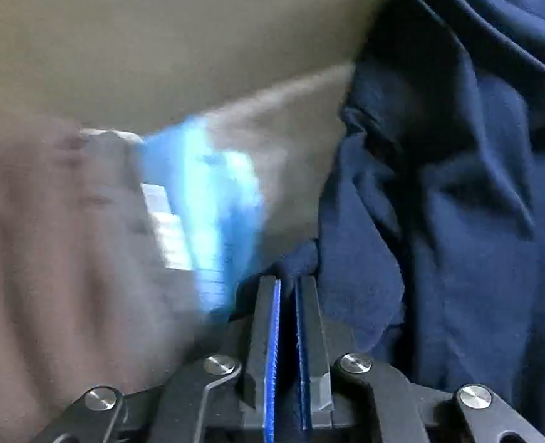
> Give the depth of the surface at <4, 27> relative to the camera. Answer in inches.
5.4
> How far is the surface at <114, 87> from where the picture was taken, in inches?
7.5
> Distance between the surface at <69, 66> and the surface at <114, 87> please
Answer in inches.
1.1
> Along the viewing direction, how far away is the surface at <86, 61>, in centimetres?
17.0
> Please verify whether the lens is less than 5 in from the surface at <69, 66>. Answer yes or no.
no
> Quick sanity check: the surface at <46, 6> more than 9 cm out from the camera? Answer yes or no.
yes
